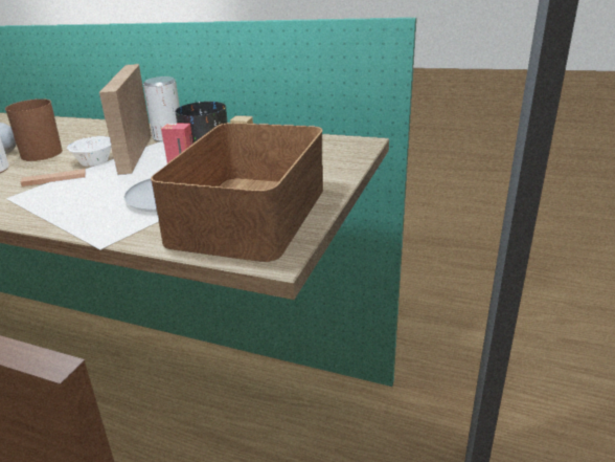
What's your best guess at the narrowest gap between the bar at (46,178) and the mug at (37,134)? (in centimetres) 11.8 centimetres
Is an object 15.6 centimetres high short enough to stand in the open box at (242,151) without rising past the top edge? No
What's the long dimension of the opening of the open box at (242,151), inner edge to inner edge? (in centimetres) 24.3 centimetres
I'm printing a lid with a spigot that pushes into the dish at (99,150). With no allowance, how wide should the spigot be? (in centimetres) 8.1 centimetres
